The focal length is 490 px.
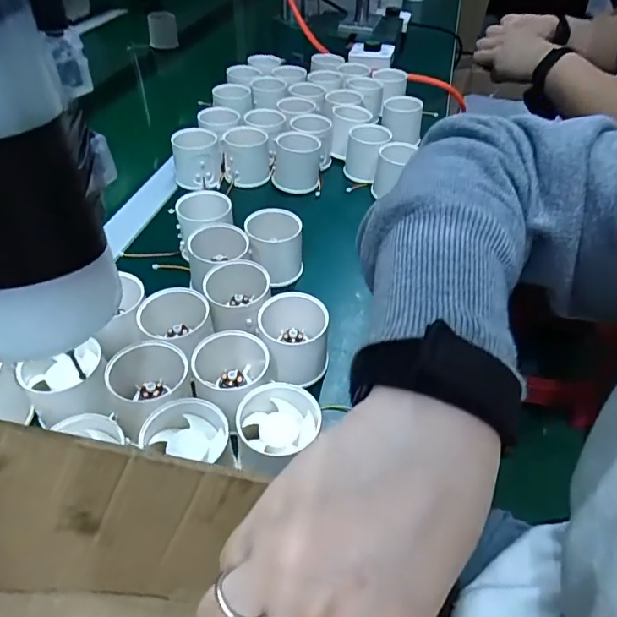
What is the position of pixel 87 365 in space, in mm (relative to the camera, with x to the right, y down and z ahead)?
(-154, 40, 341)

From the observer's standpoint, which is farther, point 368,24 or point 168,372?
point 368,24

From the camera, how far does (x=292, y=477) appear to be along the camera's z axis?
0.550 feet

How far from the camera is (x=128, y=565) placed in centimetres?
19.8

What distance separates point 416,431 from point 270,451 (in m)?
0.154

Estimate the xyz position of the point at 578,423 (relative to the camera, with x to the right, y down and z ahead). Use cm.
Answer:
(62.8, 26.6, 113.7)

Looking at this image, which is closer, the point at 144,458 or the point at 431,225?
the point at 144,458

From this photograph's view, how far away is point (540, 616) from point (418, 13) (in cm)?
142.5

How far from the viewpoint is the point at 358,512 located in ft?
0.491

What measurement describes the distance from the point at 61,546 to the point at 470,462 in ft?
0.502

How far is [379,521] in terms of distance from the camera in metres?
0.148

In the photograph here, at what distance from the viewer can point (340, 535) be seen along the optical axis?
147 mm

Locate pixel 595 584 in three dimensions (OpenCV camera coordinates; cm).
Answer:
(13.6, 13.1, 23.3)

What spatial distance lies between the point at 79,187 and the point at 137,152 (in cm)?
156.9

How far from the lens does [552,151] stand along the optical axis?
0.823 ft

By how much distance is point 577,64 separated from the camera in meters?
0.725

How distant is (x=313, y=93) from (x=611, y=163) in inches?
19.54

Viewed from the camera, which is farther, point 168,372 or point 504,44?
point 504,44

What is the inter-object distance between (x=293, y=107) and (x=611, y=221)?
1.569 feet

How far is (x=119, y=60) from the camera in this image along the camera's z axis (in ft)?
4.129

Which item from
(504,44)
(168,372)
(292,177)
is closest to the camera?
(168,372)

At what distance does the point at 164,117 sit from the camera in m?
1.477

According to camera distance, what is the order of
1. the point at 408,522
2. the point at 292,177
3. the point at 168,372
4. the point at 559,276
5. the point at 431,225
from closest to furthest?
the point at 408,522
the point at 431,225
the point at 559,276
the point at 168,372
the point at 292,177
